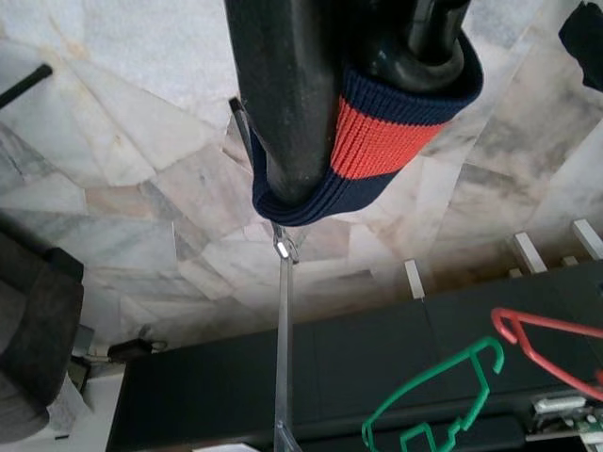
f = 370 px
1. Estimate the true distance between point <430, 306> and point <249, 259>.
About 61 cm apart.
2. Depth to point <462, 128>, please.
Roughly 94 cm from the viewpoint.
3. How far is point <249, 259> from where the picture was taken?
Around 129 cm.
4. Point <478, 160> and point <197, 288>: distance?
~105 cm
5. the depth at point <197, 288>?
About 141 cm from the camera.
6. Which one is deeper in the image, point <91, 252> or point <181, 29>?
Point <91, 252>, I'd say.
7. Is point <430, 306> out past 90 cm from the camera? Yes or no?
yes
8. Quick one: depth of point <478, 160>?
It's about 102 cm away.
